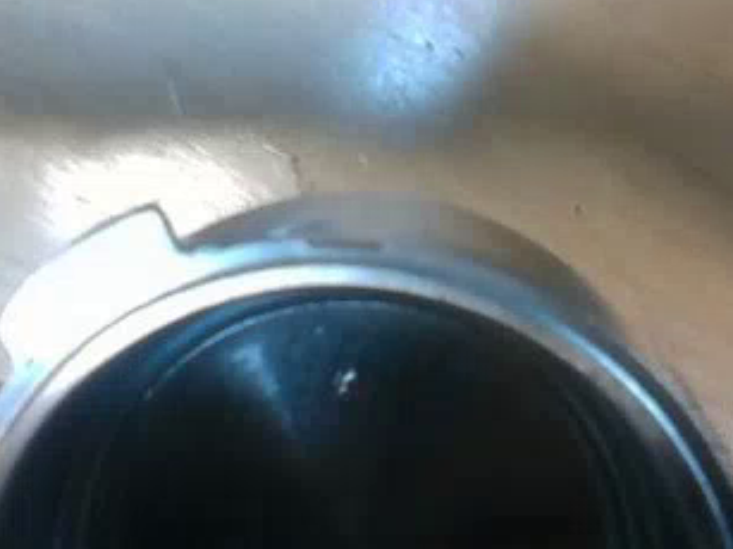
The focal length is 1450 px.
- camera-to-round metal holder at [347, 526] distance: 12.2 centimetres
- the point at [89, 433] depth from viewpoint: 11.4 centimetres
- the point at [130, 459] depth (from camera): 12.0 centimetres
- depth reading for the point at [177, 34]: 25.8 centimetres
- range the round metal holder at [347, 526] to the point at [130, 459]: 1.9 centimetres
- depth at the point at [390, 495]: 12.2 centimetres
